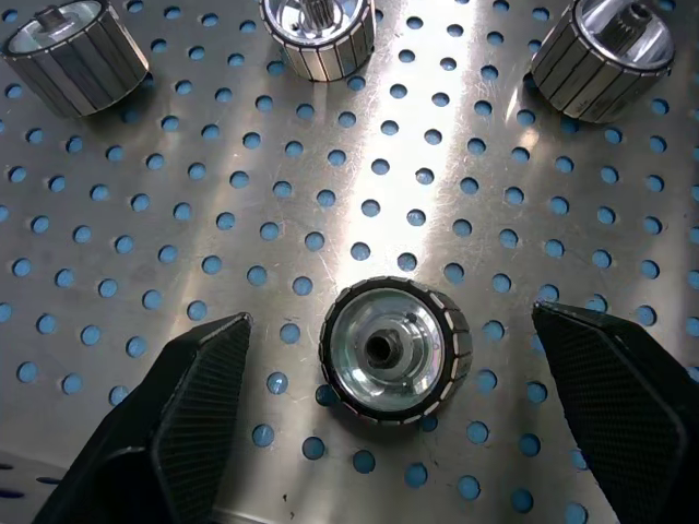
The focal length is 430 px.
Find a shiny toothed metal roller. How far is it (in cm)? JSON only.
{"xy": [323, 35], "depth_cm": 13.2}
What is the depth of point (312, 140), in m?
0.14
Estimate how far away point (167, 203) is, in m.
0.14
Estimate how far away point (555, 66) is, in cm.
13.2
